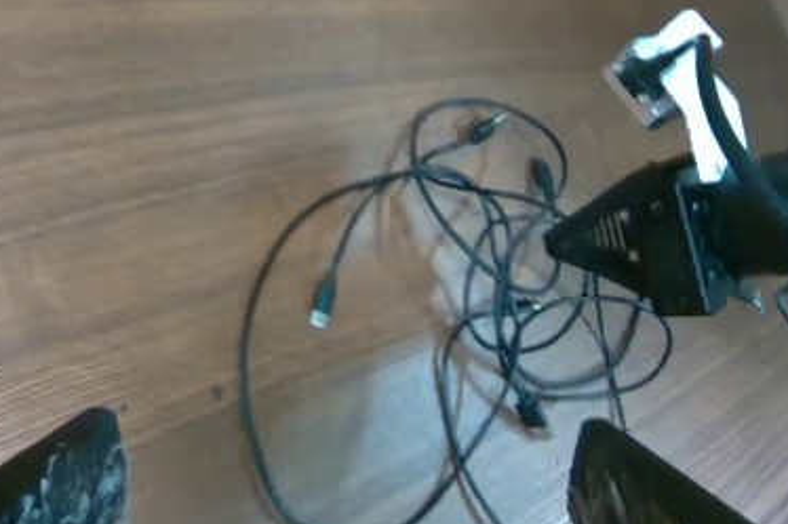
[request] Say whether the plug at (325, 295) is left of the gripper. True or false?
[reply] True.
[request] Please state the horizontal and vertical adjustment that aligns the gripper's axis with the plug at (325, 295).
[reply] 1.7 cm to the left / 13.9 cm down.
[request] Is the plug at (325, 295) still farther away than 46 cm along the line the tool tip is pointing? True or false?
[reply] False.
